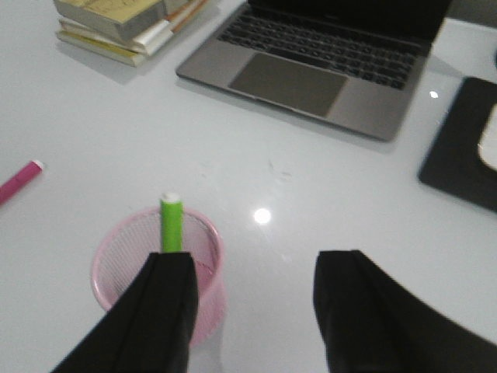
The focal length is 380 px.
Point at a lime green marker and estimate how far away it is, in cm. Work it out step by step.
Location: (172, 206)
Endpoints: (161, 222), (182, 222)
Size in pixels = 182 − 161 = 21 px
Actual size ≈ 1.5 cm
Distance = focal length × actual size ÷ size in pixels = 380 × 1.5 ÷ 21 = 27.1 cm
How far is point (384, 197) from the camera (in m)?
0.404
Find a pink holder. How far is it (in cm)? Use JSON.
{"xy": [121, 254], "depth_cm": 29.2}
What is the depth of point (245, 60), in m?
0.532
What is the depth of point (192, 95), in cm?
50.7
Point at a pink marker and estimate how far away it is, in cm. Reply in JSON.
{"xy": [26, 174], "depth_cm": 41.8}
